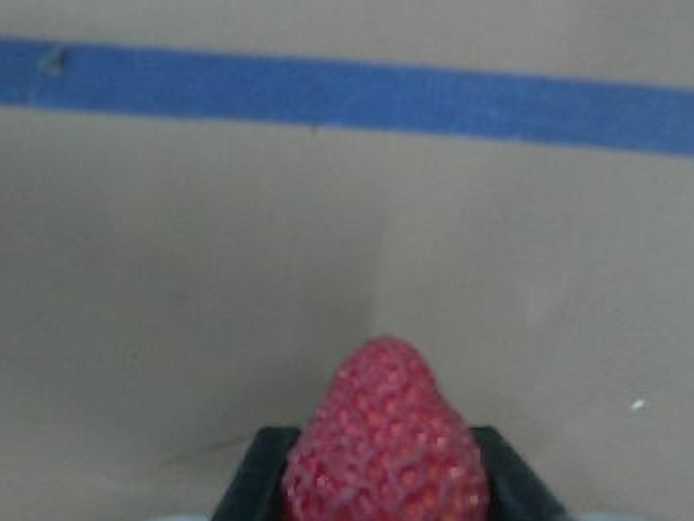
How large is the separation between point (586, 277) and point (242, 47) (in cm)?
6.5

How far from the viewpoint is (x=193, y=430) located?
15.6 cm

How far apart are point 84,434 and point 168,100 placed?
6.1 centimetres

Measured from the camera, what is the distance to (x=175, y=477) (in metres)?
0.16

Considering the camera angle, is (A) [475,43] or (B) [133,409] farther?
(B) [133,409]

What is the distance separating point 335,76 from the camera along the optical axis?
133 millimetres

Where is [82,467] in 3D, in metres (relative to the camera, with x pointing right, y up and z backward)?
(-0.046, -0.036, -0.158)

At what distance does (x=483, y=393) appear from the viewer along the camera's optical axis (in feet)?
0.51

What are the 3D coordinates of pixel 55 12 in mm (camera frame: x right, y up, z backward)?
(-41, 35, -127)

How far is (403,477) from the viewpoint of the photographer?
0.433ft

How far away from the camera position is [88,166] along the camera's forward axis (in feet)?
0.45

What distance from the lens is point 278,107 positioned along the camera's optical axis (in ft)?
0.44

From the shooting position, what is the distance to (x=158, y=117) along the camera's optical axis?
0.440 feet

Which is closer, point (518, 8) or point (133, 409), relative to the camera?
point (518, 8)

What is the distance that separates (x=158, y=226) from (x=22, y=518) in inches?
2.48

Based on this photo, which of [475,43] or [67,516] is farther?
[67,516]

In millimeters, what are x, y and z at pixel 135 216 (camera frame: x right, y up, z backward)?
(-33, 7, -140)

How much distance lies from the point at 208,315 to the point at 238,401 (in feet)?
0.06

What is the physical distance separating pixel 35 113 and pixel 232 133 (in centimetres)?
2.9

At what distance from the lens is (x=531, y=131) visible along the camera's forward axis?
0.452 feet

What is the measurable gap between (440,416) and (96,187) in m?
0.06
